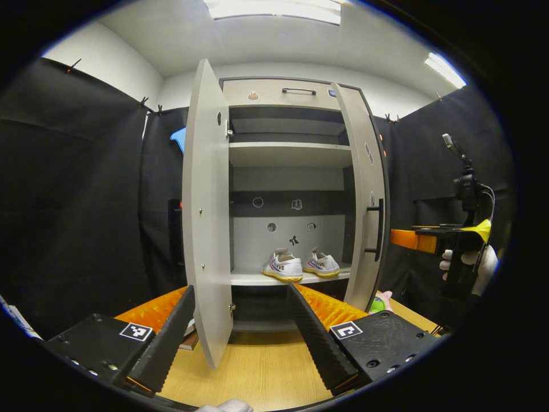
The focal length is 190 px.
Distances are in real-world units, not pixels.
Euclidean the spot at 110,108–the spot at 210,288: 1052 mm
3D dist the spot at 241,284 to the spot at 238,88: 673 mm
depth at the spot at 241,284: 458 mm
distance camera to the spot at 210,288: 268 mm
